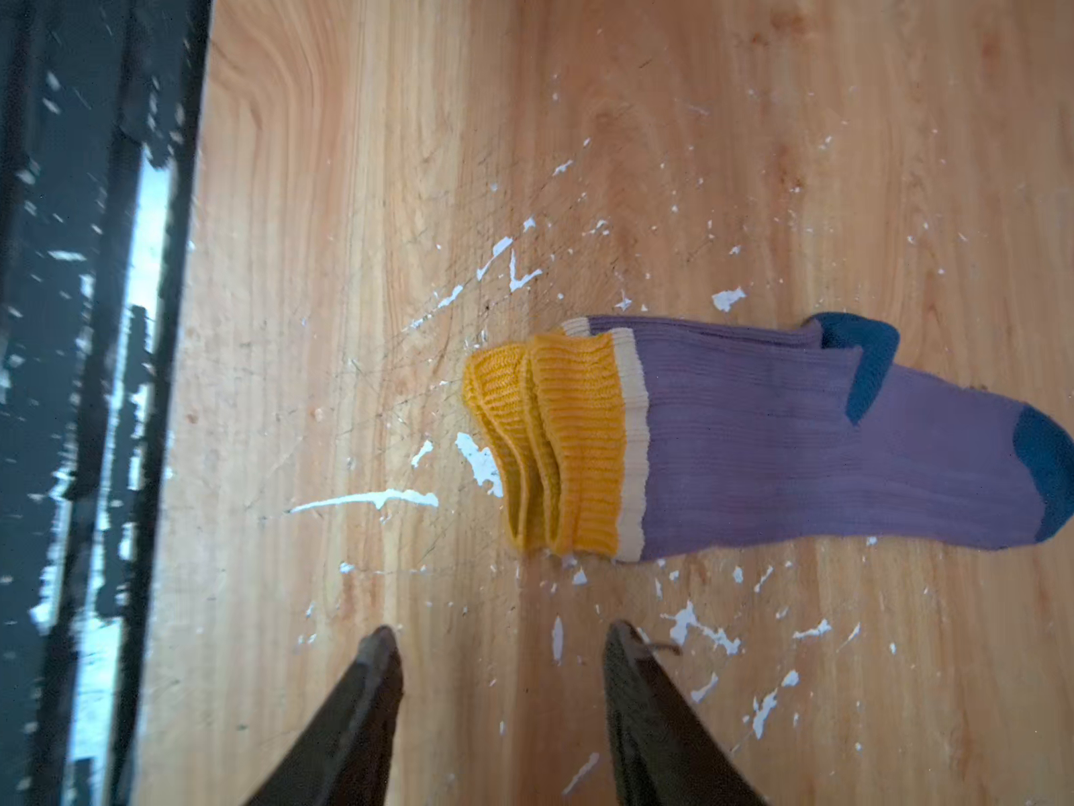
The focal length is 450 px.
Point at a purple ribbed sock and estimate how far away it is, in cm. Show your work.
Position in the image: (802, 438)
Edges: (822, 315), (829, 533)
Apparent size = √((829 − 822)² + (533 − 315)²) = 218 px
Real size ≈ 9.8 cm
Distance from the camera = focal length × real size / apparent size = 450 × 9.8 / 218 = 20.2 cm
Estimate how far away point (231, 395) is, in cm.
15.3
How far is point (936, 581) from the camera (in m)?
0.238
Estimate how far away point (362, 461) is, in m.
0.163
